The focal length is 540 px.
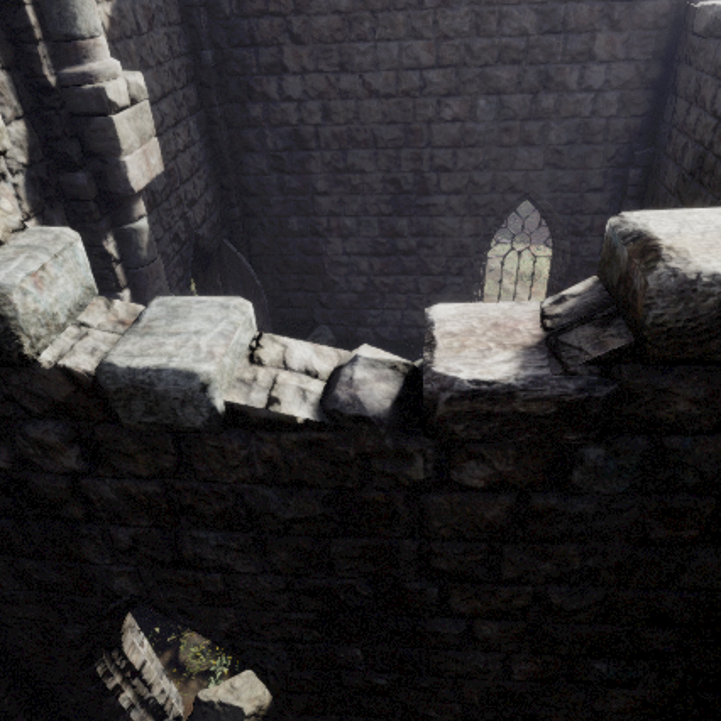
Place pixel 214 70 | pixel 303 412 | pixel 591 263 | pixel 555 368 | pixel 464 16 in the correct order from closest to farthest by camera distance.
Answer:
pixel 555 368, pixel 303 412, pixel 464 16, pixel 214 70, pixel 591 263

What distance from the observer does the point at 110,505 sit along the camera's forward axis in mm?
3740

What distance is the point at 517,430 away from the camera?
293 centimetres

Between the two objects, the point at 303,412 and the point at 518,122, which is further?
the point at 518,122

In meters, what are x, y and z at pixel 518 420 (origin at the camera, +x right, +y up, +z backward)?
(0.85, -0.32, -2.89)

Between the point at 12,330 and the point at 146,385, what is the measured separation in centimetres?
75

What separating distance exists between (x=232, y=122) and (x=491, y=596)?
10.4 meters

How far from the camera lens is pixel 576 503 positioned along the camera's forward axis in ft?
10.8

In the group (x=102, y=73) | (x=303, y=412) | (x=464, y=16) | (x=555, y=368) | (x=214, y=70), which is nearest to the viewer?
(x=555, y=368)

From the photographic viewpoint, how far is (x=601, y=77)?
9996mm

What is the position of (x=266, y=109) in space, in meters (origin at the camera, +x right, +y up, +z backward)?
(-1.88, 5.04, -10.90)

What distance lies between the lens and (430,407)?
293 cm

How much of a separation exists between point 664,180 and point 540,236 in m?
8.74

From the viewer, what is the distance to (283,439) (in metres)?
3.21

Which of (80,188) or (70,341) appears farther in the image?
(80,188)

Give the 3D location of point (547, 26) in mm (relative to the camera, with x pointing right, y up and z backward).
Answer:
(3337, 5950, -9629)

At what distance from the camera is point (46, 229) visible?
11.2ft

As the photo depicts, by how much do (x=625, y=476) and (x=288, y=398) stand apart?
201 centimetres

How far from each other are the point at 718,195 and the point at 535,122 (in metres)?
3.83

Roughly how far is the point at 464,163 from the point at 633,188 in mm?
3423

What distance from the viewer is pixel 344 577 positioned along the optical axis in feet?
12.9

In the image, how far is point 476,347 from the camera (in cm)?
301

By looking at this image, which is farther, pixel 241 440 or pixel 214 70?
pixel 214 70
